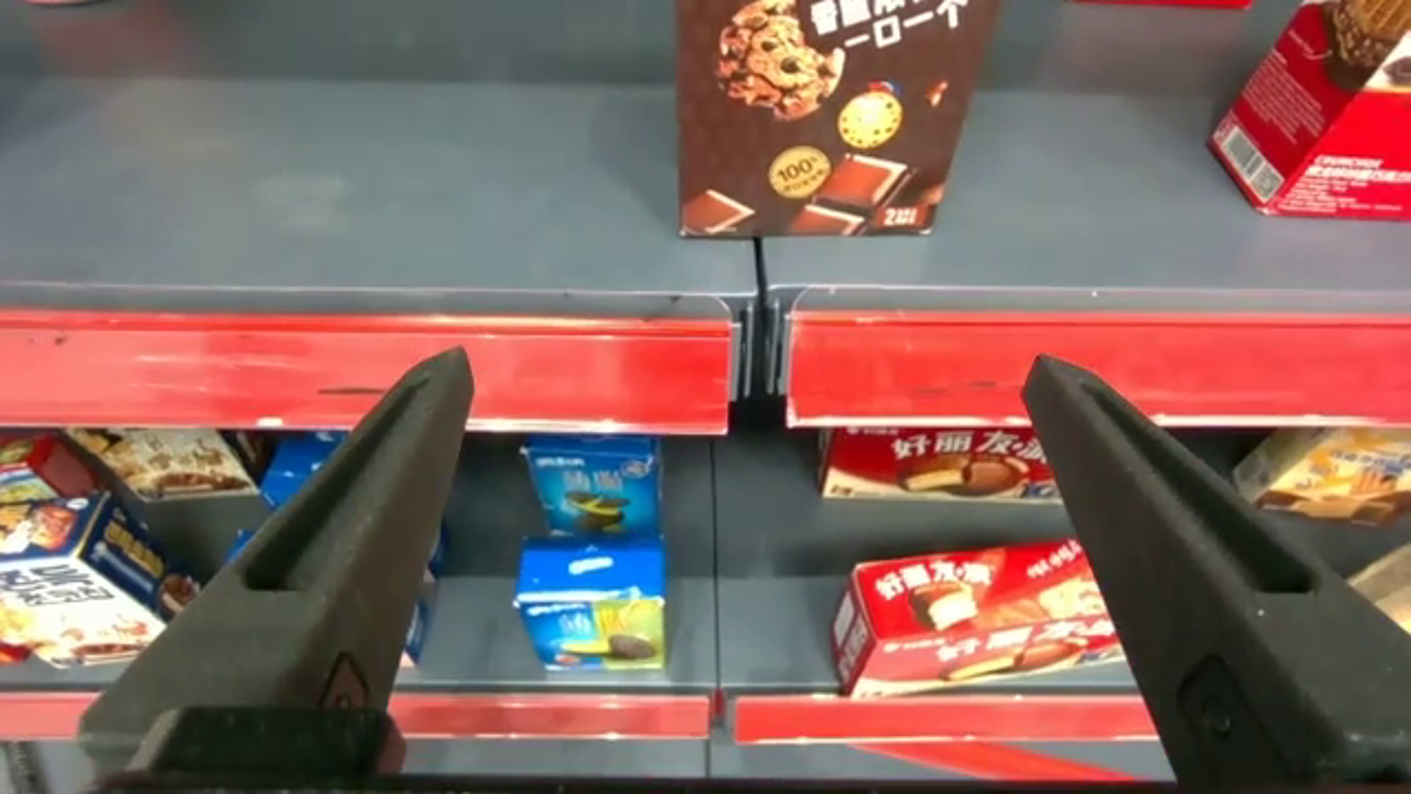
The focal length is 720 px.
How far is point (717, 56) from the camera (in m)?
0.204
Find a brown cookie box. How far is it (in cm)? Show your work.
Location: (827, 111)
Opposite edges: (677, 119), (964, 119)
Size in the image = 964 - 677 = 287 px
Actual size: about 8.8 cm
Distance from the camera = focal length * actual size / size in the image = 720 * 8.8 / 287 = 22.1 cm
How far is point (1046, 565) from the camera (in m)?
0.495
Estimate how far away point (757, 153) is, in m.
0.228
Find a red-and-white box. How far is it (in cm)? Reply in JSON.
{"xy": [1334, 100], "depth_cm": 23.6}
